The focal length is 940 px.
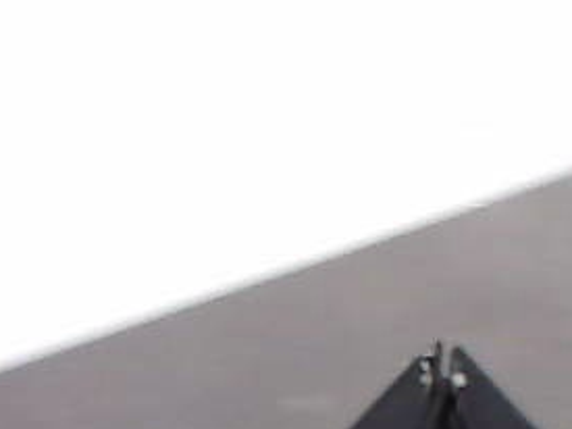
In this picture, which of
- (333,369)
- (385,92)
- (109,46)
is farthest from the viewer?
(385,92)

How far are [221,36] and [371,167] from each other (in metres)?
0.168

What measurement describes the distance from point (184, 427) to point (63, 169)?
0.223 m

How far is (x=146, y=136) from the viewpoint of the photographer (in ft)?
2.500

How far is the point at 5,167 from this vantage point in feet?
2.463

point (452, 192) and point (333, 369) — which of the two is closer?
point (333, 369)

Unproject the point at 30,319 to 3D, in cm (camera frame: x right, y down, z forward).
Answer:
(-19.9, 8.3, 80.0)

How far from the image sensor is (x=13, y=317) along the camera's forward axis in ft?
2.612

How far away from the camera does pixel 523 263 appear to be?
0.741 metres

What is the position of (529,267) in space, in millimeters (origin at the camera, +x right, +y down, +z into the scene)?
(192, 43, 732)

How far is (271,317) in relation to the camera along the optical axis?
770mm

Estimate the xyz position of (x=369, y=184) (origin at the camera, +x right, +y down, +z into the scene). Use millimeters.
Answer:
(71, -26, 813)

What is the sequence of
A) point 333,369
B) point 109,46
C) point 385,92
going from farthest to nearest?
point 385,92 → point 109,46 → point 333,369

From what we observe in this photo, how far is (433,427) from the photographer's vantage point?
10.9cm

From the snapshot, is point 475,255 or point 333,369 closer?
point 333,369

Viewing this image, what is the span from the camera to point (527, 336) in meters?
0.656

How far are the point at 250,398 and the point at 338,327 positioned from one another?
9.1 centimetres

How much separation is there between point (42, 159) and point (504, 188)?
389 mm

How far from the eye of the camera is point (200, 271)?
2.670 ft

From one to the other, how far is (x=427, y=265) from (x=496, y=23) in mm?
214

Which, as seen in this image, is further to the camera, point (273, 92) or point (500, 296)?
point (273, 92)

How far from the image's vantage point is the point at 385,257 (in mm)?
806

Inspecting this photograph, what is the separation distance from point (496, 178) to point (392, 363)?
244 millimetres
